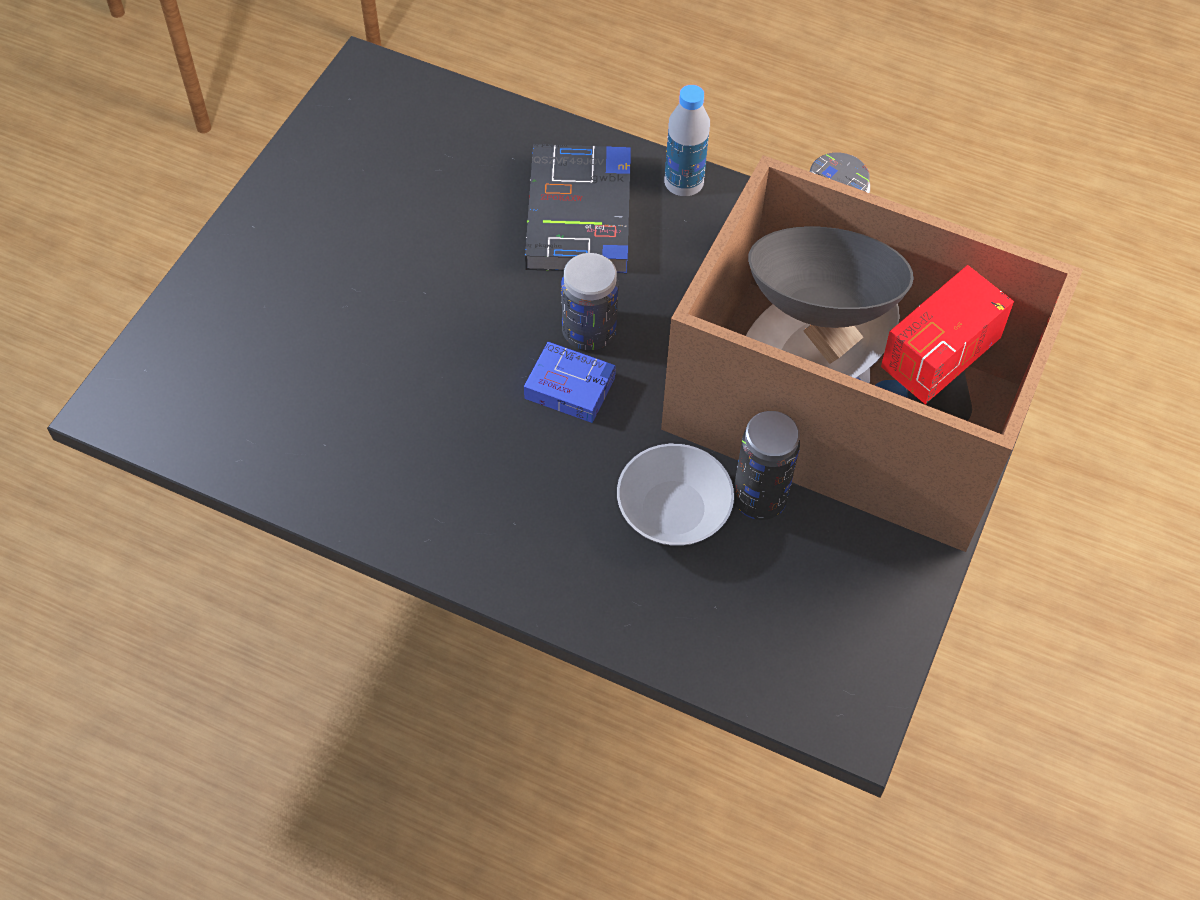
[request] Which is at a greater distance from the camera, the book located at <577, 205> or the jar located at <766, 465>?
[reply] Farther: the book
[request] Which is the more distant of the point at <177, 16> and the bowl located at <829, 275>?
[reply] The point at <177, 16>, I'd say.
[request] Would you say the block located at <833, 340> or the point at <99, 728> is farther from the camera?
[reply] The point at <99, 728> is the farther one.
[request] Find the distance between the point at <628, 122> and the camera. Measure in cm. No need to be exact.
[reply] Around 304 cm.
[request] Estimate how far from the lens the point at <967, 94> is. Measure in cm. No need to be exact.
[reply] About 310 cm.
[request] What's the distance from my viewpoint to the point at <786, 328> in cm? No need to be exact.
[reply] Somewhere near 185 cm.
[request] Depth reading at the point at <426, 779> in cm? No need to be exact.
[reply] It's about 234 cm away.
